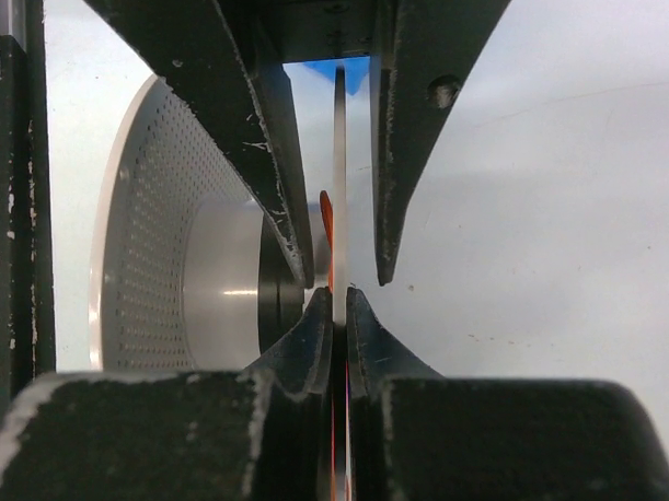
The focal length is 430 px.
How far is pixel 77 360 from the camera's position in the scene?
11.17 inches

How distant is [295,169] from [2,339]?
0.259 meters

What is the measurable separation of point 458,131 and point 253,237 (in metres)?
0.254

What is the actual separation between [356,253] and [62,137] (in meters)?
0.243

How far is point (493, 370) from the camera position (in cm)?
31.1

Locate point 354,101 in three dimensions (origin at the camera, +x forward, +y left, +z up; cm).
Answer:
(36.7, -1.7, 12.8)

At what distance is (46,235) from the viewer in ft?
1.010

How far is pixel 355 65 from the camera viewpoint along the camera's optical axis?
0.317 m

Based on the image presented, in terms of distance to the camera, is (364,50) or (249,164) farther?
(364,50)

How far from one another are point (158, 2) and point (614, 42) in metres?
0.507

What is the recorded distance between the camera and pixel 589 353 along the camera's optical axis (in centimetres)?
32.3

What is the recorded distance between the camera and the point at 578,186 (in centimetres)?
36.9

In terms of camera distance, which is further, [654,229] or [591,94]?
[591,94]

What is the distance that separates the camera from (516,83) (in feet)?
1.299

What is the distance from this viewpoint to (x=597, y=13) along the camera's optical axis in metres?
0.438

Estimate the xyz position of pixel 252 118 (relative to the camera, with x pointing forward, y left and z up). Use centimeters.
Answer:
(10.3, 2.0, 3.2)

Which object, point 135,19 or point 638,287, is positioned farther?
point 638,287

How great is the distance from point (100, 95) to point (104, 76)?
19 millimetres

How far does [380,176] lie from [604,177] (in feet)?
1.137

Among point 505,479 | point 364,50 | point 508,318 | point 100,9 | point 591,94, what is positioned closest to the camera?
point 505,479

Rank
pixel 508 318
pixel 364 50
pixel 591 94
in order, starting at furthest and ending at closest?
pixel 591 94
pixel 508 318
pixel 364 50

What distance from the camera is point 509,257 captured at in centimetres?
34.0

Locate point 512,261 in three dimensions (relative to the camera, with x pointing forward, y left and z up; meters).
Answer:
(0.340, -0.143, -0.009)
